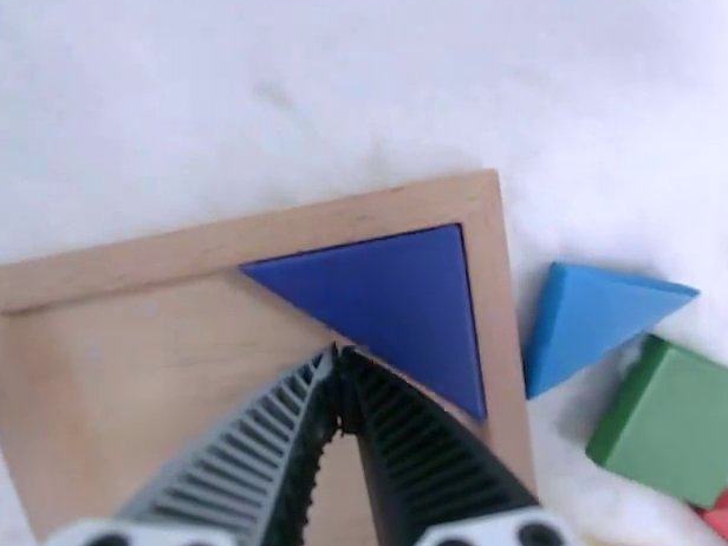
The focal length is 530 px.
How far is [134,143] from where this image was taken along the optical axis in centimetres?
11.8

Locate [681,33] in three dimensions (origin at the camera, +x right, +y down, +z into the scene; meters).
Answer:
(0.071, -0.054, 0.119)

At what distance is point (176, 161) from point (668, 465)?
0.455 ft

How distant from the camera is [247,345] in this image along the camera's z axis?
0.416ft

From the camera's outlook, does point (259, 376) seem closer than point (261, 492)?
No

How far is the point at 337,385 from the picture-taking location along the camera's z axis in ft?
0.39

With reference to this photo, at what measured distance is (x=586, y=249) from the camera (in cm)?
12.9

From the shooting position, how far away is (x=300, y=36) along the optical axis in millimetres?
115

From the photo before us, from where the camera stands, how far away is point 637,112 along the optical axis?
12.3 centimetres

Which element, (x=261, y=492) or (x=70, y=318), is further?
(x=70, y=318)

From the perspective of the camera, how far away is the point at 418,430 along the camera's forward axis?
0.10 meters

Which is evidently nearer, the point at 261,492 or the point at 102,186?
the point at 261,492

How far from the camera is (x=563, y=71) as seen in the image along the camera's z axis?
0.393 ft

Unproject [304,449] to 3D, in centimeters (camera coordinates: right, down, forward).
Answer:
(-1.1, 3.2, 9.8)

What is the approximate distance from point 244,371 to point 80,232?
4.9 centimetres

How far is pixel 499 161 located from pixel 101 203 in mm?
91

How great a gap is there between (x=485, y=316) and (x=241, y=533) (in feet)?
0.23

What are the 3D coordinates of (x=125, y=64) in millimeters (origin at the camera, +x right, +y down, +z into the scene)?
(-51, -45, 115)

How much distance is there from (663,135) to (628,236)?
0.081 feet

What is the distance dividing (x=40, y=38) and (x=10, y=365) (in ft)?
0.23

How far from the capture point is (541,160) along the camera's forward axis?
0.12 m
